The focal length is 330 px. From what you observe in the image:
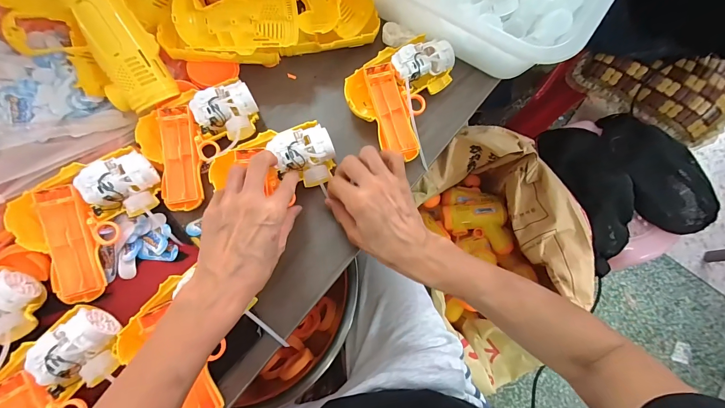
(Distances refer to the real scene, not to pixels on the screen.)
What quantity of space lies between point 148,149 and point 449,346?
478 millimetres

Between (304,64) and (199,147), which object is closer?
(199,147)

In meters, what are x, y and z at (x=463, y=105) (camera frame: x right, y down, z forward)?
(0.127, -0.124, 0.414)

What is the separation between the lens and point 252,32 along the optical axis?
1.261 feet

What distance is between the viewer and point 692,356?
950 millimetres

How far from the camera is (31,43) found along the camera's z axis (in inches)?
14.00

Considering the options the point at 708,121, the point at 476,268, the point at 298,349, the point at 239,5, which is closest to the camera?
the point at 476,268

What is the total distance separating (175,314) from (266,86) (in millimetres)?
289

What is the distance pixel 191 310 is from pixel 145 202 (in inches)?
6.60

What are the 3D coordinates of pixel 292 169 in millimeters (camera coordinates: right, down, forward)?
(-78, -38, 365)

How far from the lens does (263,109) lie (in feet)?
1.348

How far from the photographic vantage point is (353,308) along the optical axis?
51.5 cm

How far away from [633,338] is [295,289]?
1125 mm

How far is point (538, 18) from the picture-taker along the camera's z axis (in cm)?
38.7

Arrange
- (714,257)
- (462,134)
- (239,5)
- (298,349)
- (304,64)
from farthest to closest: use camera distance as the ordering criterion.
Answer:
(714,257)
(462,134)
(298,349)
(304,64)
(239,5)

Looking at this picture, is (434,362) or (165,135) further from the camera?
(434,362)

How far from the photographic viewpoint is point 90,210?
1.104 feet

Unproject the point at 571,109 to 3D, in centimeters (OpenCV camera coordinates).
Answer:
(75.7, -34.1, 118.7)

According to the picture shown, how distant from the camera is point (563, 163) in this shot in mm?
649

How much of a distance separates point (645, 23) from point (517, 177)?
419 mm

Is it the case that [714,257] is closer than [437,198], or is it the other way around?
[437,198]

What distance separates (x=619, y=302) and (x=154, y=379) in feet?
4.002

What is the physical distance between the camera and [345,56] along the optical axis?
1.433 feet
